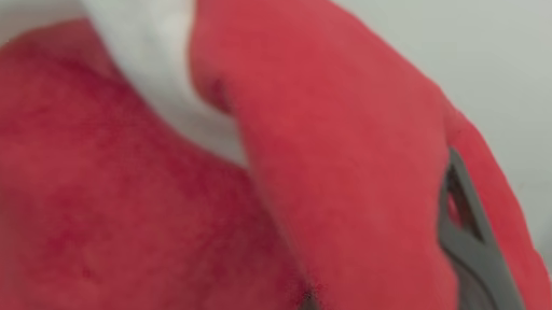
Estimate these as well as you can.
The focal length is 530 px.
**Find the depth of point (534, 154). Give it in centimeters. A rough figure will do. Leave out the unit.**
60

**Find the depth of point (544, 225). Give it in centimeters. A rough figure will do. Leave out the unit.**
63

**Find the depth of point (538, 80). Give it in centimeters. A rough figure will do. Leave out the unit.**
55

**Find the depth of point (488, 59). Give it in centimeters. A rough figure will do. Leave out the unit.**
57

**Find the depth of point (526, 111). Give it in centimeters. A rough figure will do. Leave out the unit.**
57

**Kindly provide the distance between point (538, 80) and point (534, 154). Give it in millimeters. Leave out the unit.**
100

